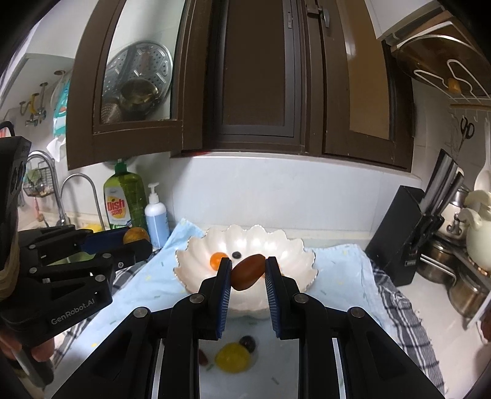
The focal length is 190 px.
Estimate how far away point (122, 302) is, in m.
0.28
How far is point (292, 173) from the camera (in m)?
0.45
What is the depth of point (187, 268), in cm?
36.0
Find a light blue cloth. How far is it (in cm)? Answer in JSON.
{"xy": [343, 284], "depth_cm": 36.5}
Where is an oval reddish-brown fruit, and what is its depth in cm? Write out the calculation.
Position in the image: (249, 269)
Endpoints: (239, 262), (257, 280)
Size in pixels = √((257 - 239)² + (280 - 262)²) = 25 px
Actual size ≈ 1.6 cm
Depth = focal length × actual size / size in pixels = 190 × 1.6 / 25 = 12.2 cm
